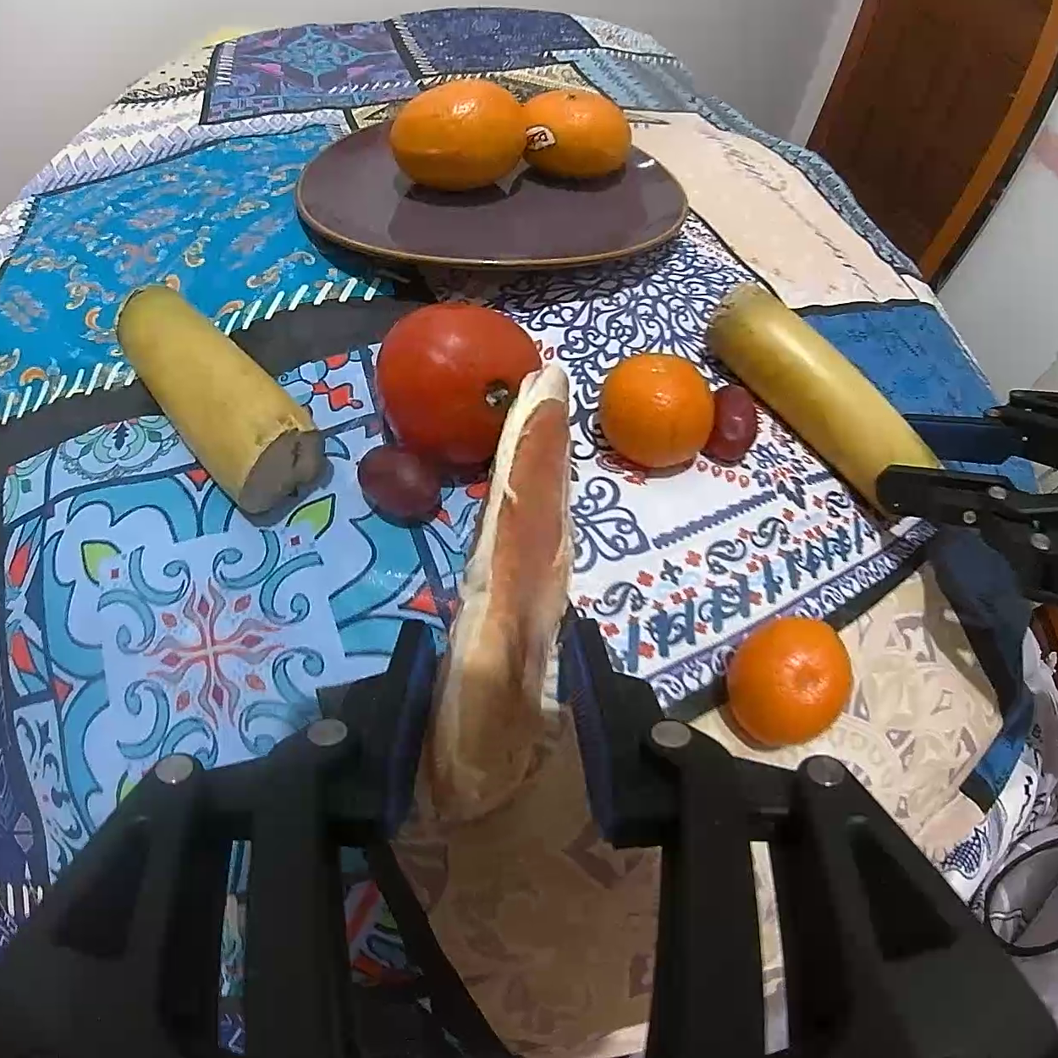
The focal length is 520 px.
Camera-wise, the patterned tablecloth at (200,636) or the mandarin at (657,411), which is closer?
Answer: the patterned tablecloth
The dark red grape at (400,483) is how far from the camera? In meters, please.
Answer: approx. 0.142 meters
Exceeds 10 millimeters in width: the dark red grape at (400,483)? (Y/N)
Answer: Y
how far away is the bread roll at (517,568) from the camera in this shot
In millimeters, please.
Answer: approx. 110 millimeters
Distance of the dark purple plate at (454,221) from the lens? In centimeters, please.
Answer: approx. 21.6 centimeters
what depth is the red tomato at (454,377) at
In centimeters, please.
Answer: approx. 13.3 centimeters
